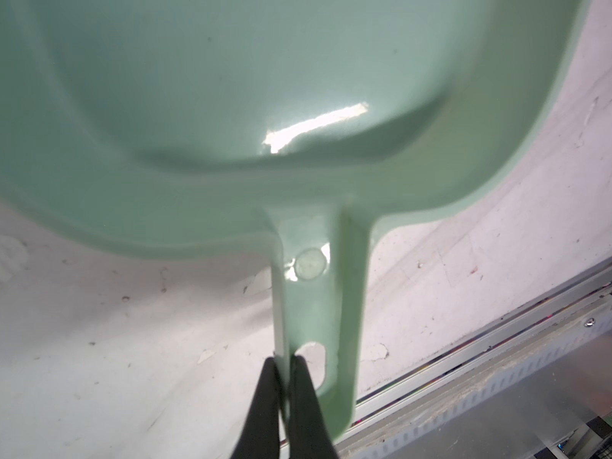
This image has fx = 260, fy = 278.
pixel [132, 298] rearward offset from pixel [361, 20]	21 mm.
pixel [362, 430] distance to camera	225 mm.
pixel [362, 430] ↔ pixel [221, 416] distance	138 mm.
